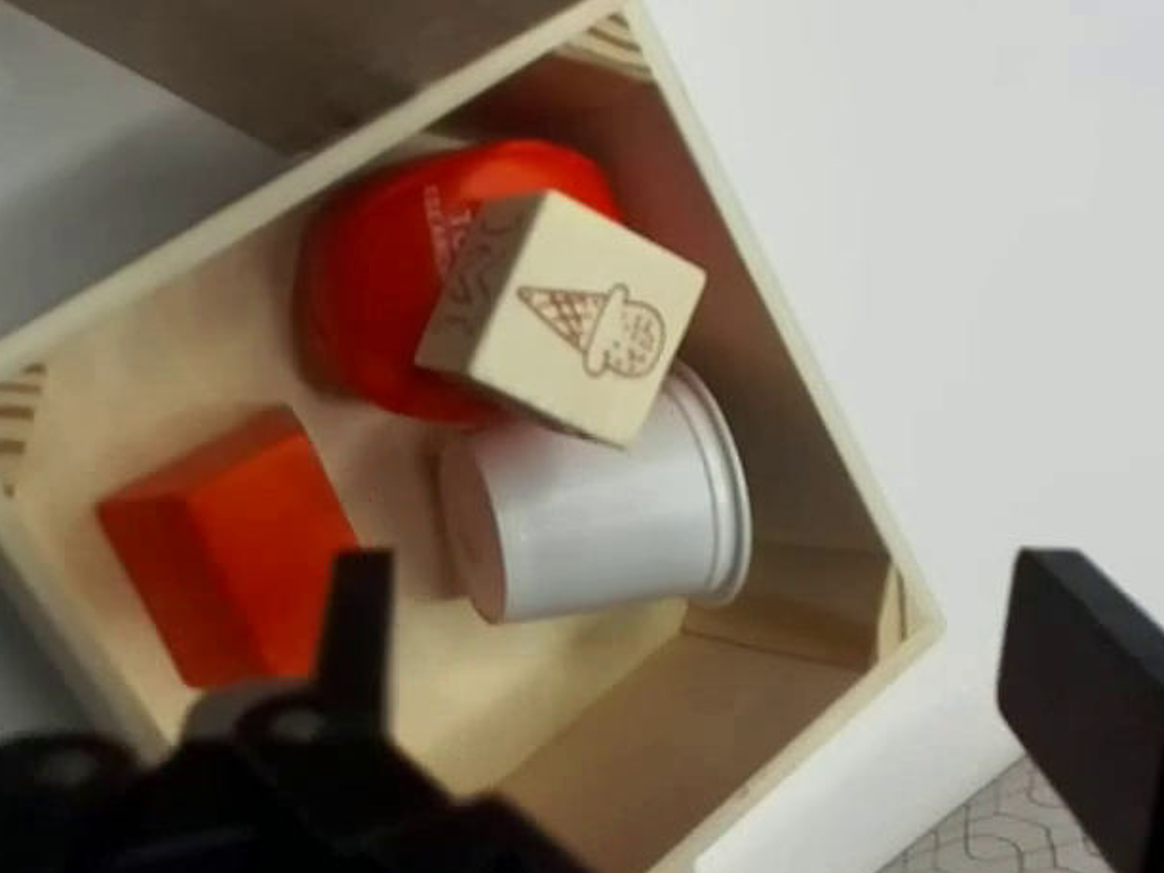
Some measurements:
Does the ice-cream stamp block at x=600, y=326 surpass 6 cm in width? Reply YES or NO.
NO
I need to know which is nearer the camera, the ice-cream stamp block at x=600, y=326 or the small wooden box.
the ice-cream stamp block
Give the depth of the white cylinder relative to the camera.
around 25.0 cm
